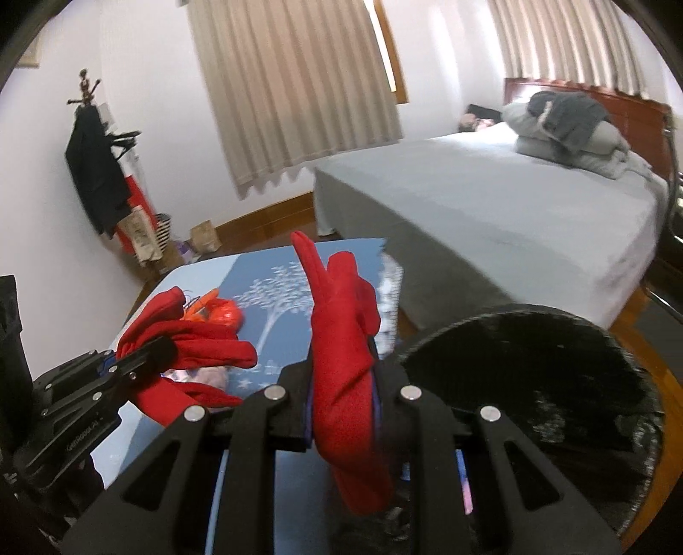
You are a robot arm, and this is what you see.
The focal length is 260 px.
Is it the case that the surface at column 522, row 398 lies farther from the camera than the surface at column 395, row 188? Return a boolean. False
I need to know: is the black-lined bin near column 555, row 376 nearer the camera than the surface at column 441, row 66 is? Return a boolean. True
How far away does the surface at column 473, row 112 sit from the point where this was shot? 211.0 centimeters.
Which is nearer to the camera, would you say: the surface at column 310, row 468 or the surface at column 310, row 389? The surface at column 310, row 389.
What's the z-distance of the surface at column 199, row 205 from the camera? 195.7 centimeters.
